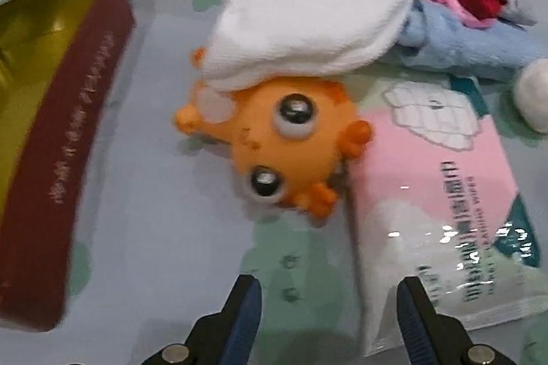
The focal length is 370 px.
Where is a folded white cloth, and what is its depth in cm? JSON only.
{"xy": [305, 32], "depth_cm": 12.5}
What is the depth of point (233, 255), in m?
0.146
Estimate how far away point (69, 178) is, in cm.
14.2
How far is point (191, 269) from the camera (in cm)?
14.2
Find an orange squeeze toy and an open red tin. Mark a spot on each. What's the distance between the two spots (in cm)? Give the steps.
Orange squeeze toy: pixel (275, 139), depth ≈ 13.2 cm
Open red tin: pixel (45, 153), depth ≈ 12.3 cm
Gap in the image plane ≈ 10.2 cm
Depth gap = 13.2 - 12.3 = 0.9 cm
Total distance = √(gap in the image plane² + depth gap²) = √(10.2² + 0.9²) = 10.2 cm
